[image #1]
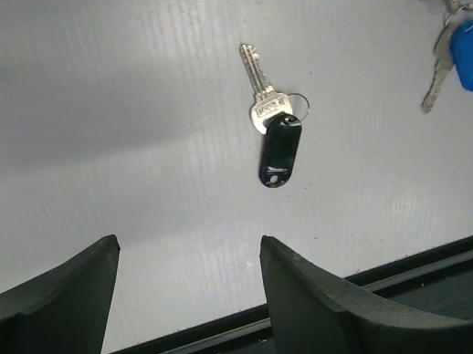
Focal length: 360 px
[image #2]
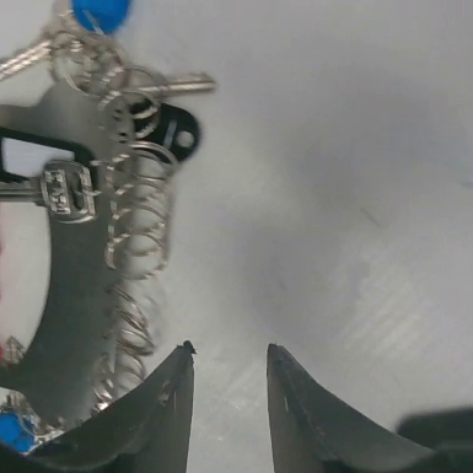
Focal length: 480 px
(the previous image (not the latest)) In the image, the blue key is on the right.
